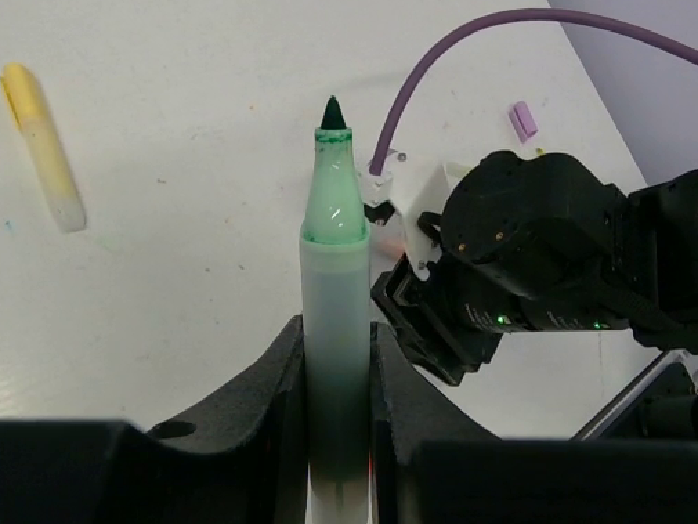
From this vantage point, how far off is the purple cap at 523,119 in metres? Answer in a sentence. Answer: The photo places the purple cap at 523,119 at a depth of 0.61 m.
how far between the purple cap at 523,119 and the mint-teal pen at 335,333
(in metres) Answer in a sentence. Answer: Between the purple cap at 523,119 and the mint-teal pen at 335,333, the distance is 0.57 m.
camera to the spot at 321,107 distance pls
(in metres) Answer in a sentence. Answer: The estimated depth of the spot at 321,107 from the camera is 0.50 m.
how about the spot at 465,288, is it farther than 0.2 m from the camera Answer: Yes.
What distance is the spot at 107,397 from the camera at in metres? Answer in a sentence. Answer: Relative to the camera, the spot at 107,397 sits at a depth of 0.35 m.
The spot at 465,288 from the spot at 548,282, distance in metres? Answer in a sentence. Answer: distance from the spot at 465,288 to the spot at 548,282 is roughly 0.09 m
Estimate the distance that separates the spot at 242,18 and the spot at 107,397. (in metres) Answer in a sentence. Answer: A string stretched from the spot at 242,18 to the spot at 107,397 would measure 0.34 m.
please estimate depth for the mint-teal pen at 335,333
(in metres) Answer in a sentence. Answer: The mint-teal pen at 335,333 lies at roughly 0.11 m from the camera.
